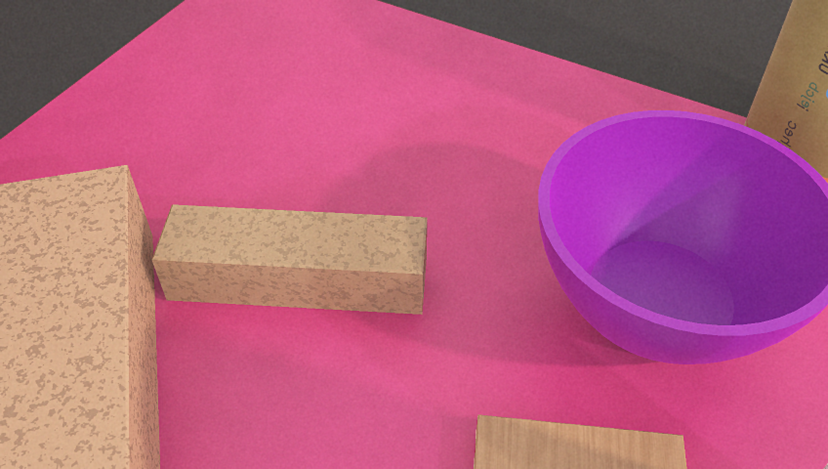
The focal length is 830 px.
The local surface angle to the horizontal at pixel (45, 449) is 0°.
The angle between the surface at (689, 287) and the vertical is 90°.
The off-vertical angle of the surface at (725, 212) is 29°.
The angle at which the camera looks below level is 48°.
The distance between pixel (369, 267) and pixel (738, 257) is 13.6 cm.
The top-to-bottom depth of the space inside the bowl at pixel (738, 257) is 4.5 cm.
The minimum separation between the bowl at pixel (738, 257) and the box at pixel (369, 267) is 4.2 cm.
